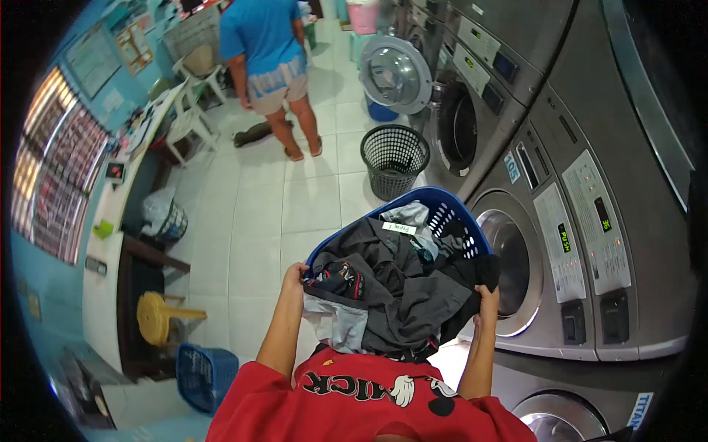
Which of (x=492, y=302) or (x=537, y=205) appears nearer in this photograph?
(x=492, y=302)

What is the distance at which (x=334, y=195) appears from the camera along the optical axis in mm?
1518

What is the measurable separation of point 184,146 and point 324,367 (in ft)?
8.567

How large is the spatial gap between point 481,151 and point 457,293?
59.8 centimetres

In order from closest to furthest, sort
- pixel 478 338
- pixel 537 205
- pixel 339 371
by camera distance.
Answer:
1. pixel 339 371
2. pixel 478 338
3. pixel 537 205

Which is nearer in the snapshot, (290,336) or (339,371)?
(339,371)

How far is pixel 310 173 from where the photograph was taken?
5.276ft

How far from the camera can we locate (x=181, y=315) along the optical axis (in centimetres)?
124.4

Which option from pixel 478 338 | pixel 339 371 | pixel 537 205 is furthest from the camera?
pixel 537 205

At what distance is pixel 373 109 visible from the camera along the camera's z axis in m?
1.745

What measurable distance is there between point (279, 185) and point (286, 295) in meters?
1.323

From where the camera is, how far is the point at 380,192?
136.8 centimetres

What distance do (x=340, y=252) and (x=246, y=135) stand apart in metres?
1.734

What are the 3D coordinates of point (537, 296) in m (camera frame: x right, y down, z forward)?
(0.510, 0.212, 0.473)

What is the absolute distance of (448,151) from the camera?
1.172 m

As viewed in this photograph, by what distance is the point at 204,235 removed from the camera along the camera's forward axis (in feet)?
4.873

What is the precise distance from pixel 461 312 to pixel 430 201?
0.305 meters

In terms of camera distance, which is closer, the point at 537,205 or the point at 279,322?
the point at 279,322

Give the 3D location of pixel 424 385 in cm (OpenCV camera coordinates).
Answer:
(9.7, 23.8, 25.8)

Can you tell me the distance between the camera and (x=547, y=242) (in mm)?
418

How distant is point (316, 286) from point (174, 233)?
1.785 metres

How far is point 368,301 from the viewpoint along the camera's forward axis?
42.9cm

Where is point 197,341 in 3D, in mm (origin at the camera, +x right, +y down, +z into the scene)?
(-1166, 864, 1164)
